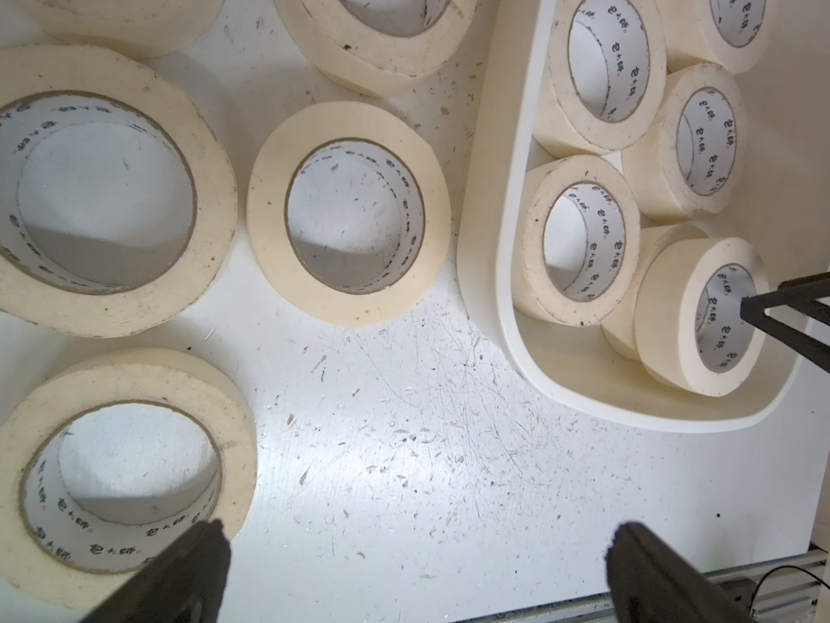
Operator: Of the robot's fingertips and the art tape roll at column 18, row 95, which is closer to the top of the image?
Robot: The art tape roll at column 18, row 95.
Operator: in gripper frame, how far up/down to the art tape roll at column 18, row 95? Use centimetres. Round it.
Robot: up by 9
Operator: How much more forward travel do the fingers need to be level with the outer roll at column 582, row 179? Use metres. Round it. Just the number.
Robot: 0.23
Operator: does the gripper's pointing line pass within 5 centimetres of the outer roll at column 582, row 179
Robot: No.
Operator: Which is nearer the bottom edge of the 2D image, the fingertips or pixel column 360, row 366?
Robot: The fingertips.
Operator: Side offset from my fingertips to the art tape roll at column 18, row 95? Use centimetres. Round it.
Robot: left by 16
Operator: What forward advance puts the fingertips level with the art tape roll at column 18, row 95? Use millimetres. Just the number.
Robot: 119
